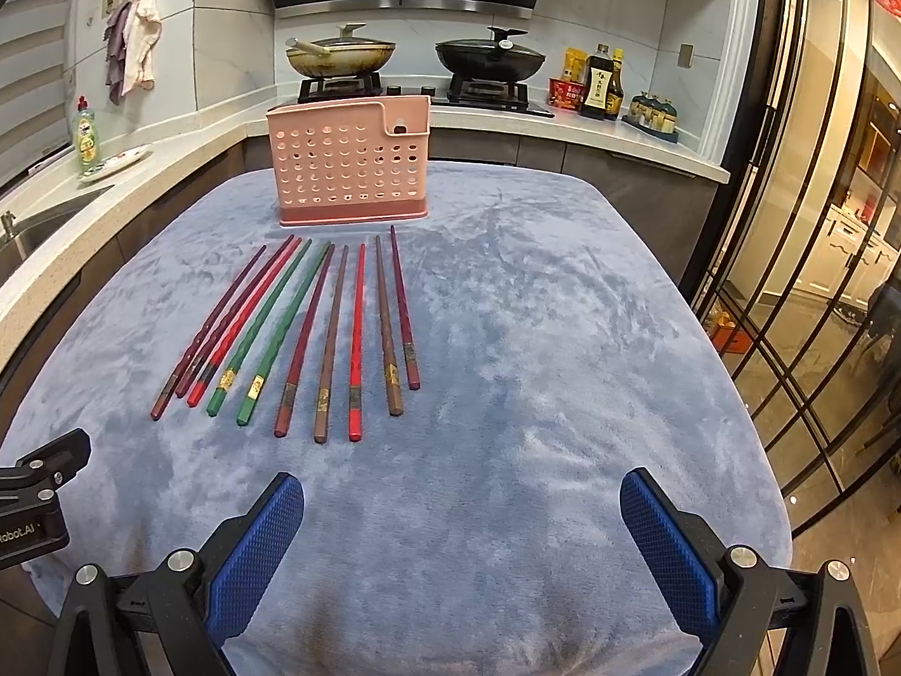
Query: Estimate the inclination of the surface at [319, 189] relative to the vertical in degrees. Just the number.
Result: 2
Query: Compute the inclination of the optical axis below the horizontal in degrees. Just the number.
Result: 41
